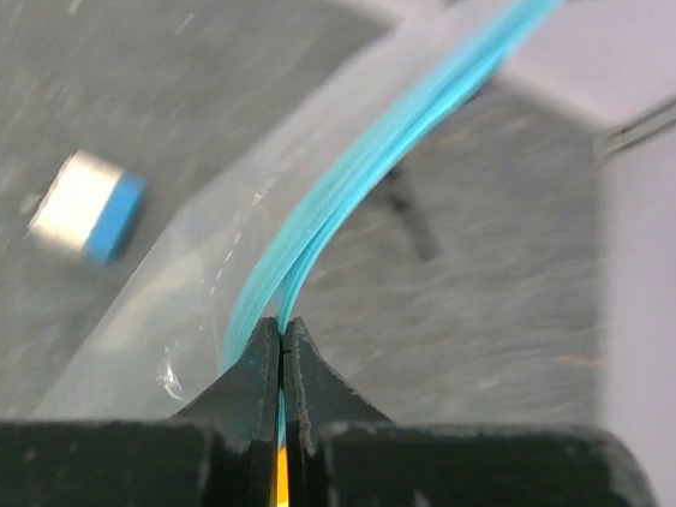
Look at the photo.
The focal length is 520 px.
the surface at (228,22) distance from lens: 52.8 cm.
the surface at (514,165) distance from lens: 63.6 cm.
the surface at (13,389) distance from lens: 35.7 cm.
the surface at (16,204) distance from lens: 39.4 cm.
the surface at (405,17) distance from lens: 62.8 cm.
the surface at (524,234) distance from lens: 61.0 cm.
